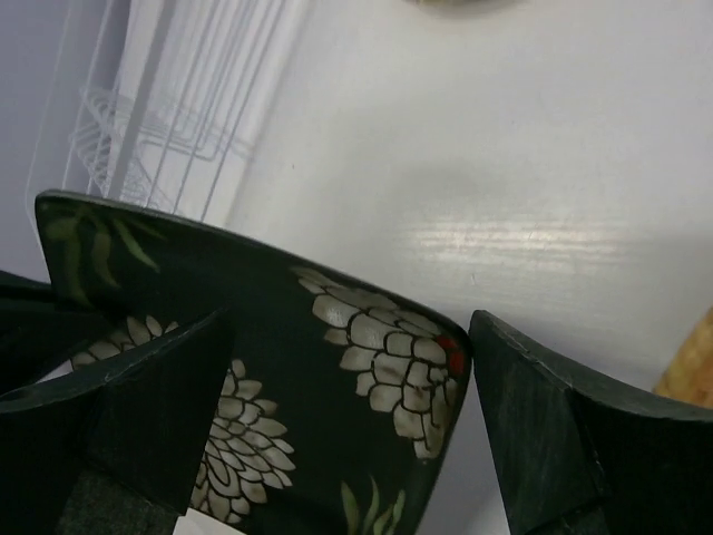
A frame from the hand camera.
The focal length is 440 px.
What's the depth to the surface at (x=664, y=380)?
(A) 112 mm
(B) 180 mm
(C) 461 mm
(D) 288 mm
B
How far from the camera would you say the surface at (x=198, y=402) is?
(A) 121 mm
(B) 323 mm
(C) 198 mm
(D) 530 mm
A
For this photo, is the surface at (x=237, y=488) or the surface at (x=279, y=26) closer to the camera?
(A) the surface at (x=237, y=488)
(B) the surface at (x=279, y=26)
A
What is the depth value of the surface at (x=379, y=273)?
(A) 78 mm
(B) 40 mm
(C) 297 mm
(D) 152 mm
C
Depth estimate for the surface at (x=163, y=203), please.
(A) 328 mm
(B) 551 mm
B
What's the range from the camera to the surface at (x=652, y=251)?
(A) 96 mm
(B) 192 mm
B
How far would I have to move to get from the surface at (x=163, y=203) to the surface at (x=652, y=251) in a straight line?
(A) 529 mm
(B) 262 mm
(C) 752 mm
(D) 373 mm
A
